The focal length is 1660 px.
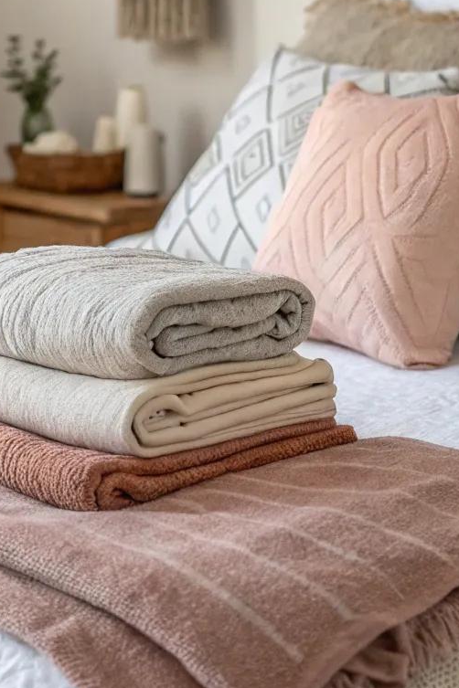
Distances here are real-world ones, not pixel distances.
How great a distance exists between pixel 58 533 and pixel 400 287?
823mm

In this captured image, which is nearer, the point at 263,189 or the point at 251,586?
the point at 251,586

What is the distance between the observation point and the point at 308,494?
141 centimetres

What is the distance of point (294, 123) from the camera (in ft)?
7.83

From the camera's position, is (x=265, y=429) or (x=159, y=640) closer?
(x=159, y=640)

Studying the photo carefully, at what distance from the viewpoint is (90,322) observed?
1.49 metres

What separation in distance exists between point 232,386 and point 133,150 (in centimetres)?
186

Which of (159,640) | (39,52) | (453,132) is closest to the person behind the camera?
(159,640)

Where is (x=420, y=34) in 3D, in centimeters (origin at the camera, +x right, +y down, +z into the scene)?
(29, -47, 252)

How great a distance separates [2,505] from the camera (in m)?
1.42

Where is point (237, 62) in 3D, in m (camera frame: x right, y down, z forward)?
(0.02, -0.59, 3.46)

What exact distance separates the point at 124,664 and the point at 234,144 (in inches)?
54.9

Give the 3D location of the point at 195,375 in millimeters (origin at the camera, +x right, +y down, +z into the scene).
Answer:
(-31, 29, 1493)

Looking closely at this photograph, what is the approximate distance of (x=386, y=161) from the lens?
209cm

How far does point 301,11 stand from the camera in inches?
130

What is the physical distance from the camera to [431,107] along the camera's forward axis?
2129mm

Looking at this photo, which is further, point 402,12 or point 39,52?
point 39,52

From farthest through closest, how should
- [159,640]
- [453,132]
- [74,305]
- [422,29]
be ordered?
[422,29] > [453,132] > [74,305] > [159,640]

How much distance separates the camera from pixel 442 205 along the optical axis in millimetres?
2052

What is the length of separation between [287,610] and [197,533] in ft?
0.47

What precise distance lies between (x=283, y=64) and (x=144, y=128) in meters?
0.86

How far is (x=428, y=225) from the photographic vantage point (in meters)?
2.05

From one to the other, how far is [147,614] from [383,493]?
28 centimetres
